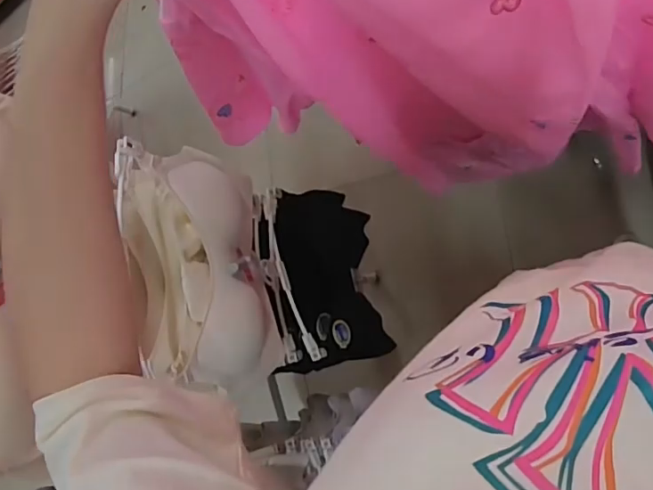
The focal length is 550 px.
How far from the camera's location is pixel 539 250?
1.228 m

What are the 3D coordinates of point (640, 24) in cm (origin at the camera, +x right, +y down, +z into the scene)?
(22.5, -18.1, 35.0)

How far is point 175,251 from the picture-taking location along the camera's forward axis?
2.075ft

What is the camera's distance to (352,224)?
1073 millimetres

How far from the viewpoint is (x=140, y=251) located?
0.673 m

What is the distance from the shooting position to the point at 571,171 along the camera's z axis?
48.55 inches

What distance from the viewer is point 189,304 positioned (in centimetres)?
61.2

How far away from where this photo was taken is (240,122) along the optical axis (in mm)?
545

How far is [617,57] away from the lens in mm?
408

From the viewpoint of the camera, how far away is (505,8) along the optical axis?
0.315m
